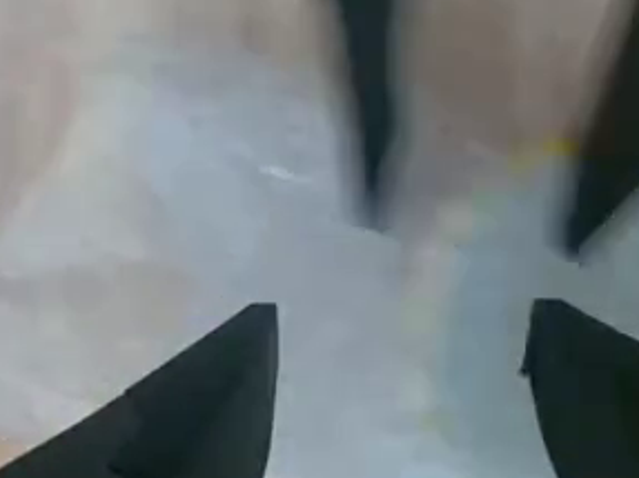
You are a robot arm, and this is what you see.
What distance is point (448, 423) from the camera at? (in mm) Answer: 254 millimetres
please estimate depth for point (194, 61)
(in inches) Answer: 9.7 inches
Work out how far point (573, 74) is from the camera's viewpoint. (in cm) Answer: 25.3 centimetres
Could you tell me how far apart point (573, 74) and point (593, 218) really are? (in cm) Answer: 12.3 centimetres
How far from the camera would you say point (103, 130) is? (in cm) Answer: 24.6 centimetres
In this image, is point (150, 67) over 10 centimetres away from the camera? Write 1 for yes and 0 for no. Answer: 1
